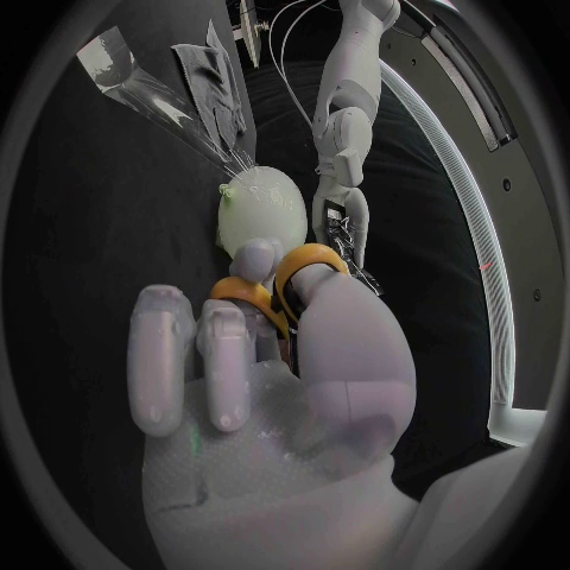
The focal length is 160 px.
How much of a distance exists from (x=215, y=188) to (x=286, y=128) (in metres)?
1.155

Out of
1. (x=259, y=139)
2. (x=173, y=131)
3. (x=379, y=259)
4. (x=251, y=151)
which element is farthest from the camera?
(x=259, y=139)

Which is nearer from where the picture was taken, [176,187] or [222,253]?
[176,187]

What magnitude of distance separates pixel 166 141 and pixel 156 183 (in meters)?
0.053

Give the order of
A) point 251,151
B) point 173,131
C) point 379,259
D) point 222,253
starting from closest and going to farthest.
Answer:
point 173,131 < point 222,253 < point 251,151 < point 379,259

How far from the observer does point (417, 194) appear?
2.823ft

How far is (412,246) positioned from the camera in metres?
0.797

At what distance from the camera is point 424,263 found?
2.540ft

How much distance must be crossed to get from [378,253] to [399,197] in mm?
425

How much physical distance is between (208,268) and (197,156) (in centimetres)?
14.8

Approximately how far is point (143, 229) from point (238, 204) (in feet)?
0.408

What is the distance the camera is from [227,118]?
0.958 feet

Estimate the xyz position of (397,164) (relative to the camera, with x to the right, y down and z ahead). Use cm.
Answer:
(90.0, -74.0, 91.1)

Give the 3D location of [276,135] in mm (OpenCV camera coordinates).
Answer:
(-35, -907, 1027)

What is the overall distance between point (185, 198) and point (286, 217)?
0.474ft

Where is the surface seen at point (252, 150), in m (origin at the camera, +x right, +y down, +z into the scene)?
(-0.109, -0.413, 0.531)

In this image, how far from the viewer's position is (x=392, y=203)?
33.60 inches

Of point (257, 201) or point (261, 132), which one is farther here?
point (261, 132)

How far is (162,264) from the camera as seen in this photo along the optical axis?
0.141 meters

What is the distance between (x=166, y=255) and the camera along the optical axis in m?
0.148

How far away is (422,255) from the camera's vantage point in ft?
2.569

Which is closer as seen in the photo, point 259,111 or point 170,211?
point 170,211

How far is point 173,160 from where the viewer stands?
0.504ft
